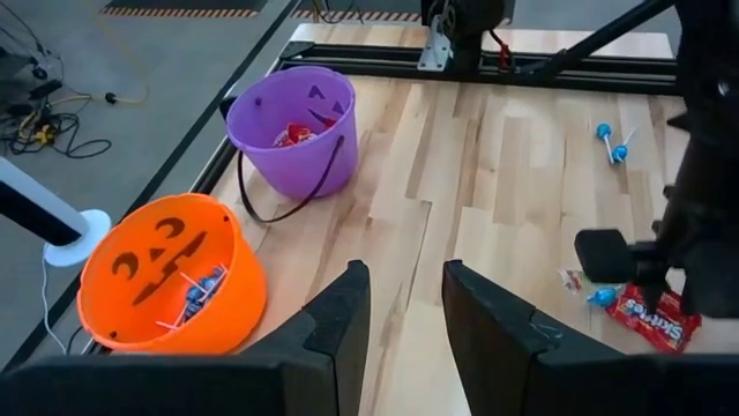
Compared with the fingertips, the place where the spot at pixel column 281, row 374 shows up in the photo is lower.
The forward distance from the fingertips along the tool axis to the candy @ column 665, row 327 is 24.0 centimeters.
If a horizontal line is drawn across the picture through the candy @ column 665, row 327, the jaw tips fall above it.
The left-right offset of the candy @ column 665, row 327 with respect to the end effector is 30.8 centimeters right.
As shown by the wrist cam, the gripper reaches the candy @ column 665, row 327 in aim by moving down.
